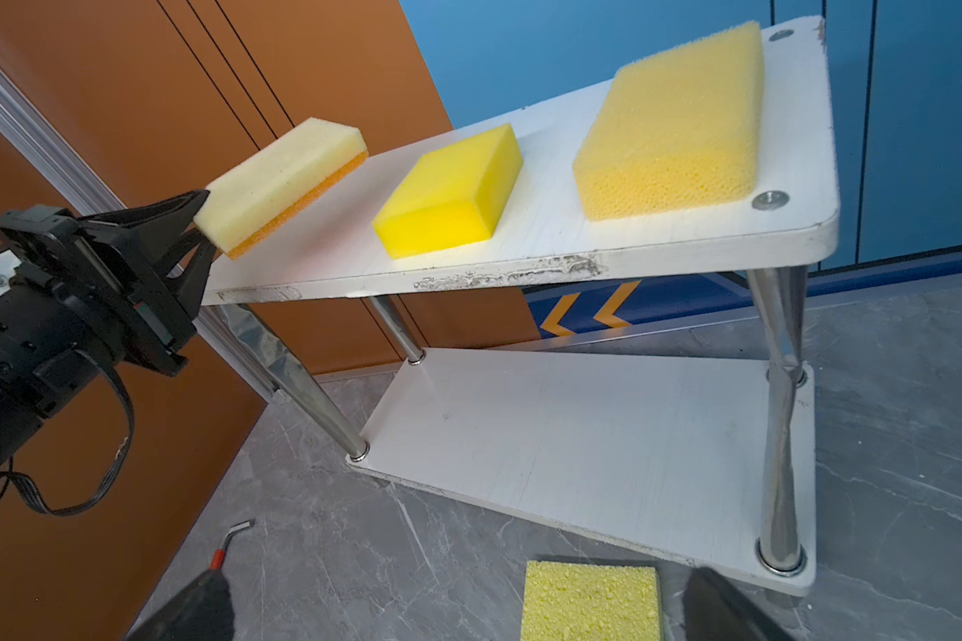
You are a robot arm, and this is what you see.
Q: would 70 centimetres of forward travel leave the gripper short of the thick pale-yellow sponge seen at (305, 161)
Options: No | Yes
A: No
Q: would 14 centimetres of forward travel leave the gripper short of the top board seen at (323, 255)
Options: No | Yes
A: Yes
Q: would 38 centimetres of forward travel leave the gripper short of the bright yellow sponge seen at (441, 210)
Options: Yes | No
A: No
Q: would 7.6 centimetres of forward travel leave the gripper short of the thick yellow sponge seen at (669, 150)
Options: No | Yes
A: Yes
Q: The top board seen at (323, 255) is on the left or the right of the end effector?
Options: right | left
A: left
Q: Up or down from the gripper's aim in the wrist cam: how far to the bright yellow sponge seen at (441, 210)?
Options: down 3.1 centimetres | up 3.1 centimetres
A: up 3.1 centimetres
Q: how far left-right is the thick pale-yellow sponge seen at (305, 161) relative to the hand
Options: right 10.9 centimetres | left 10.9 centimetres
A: left 10.9 centimetres
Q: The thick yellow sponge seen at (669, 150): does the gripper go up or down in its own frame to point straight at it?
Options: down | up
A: up
